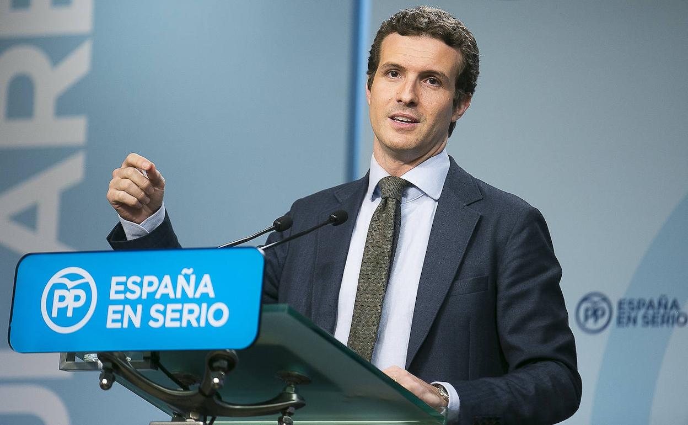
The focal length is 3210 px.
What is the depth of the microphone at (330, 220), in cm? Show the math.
Edges: (263, 251), (347, 212)
Real span across the line of sight ≈ 12.3 cm
Apparent span = sqrt((347 - 263)^2 + (251 - 212)^2) = 93 px
Distance from the camera = focal length * real span / apparent span = 3210 * 12.3 / 93 = 424.5 cm
